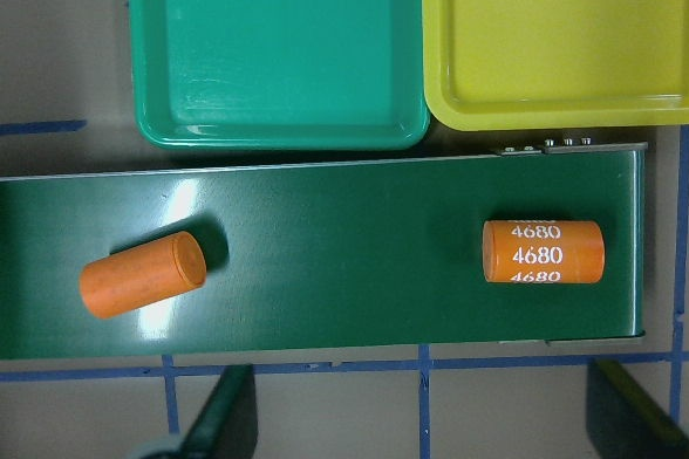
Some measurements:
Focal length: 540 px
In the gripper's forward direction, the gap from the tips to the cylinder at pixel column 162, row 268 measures two hundred fifty millimetres.
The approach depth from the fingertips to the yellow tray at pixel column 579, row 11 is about three hundred thirty millimetres.
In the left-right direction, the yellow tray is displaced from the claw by one hundred sixty-four millimetres right.
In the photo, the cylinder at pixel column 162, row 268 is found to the left of the gripper.
